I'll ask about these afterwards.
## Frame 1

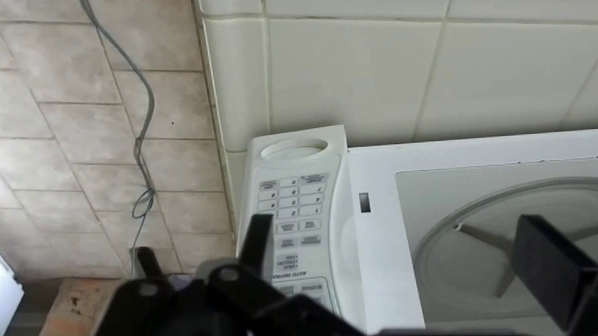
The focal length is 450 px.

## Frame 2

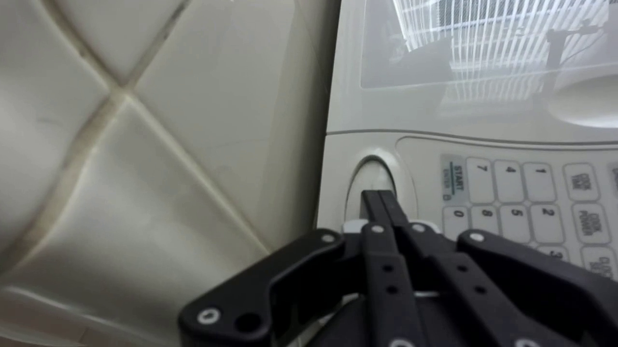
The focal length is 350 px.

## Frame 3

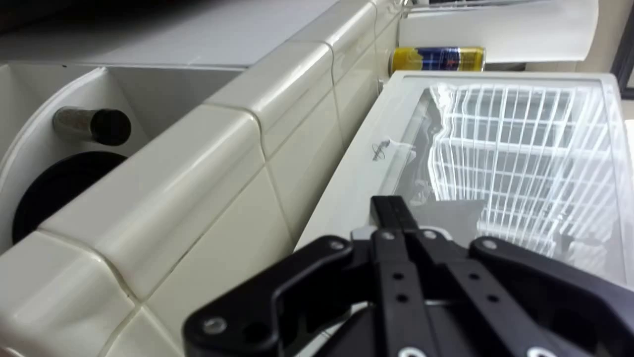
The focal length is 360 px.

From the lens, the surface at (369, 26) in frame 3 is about 0.498 m away.
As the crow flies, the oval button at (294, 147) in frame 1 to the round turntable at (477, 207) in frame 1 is 0.211 m.
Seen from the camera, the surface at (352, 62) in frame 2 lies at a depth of 0.237 m.
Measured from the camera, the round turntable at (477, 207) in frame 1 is 0.479 m away.
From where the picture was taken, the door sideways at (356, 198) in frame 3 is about 0.421 m away.
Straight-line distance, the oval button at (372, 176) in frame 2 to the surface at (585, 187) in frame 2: 0.094 m.
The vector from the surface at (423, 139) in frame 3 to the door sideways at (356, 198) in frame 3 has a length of 0.160 m.
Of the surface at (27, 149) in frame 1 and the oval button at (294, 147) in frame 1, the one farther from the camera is the surface at (27, 149) in frame 1.
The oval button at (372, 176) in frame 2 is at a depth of 0.192 m.
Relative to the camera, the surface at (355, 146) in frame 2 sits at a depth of 0.203 m.
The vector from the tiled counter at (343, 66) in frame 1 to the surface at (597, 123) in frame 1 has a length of 0.278 m.
